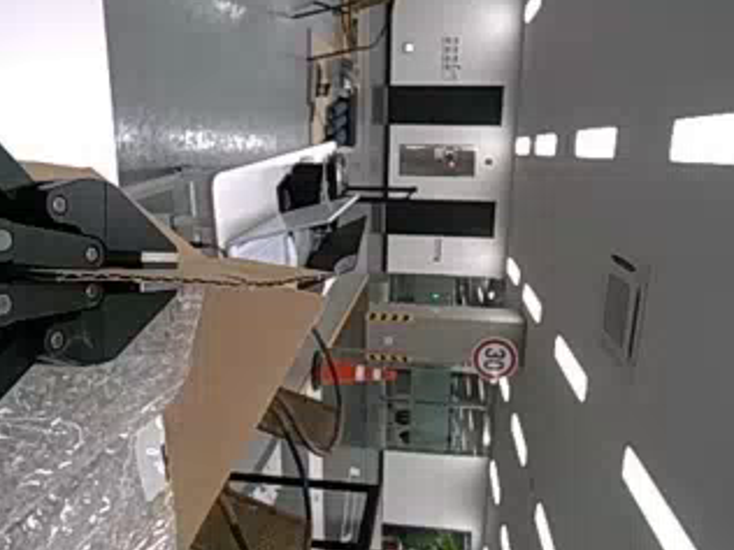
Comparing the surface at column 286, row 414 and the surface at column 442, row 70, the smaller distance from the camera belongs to the surface at column 286, row 414.
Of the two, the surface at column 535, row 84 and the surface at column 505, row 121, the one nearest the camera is the surface at column 535, row 84.
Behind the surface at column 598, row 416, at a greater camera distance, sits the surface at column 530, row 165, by 11.1 ft.
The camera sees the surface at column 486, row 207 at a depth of 33.5 ft.
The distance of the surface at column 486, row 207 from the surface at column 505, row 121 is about 5.6 ft.
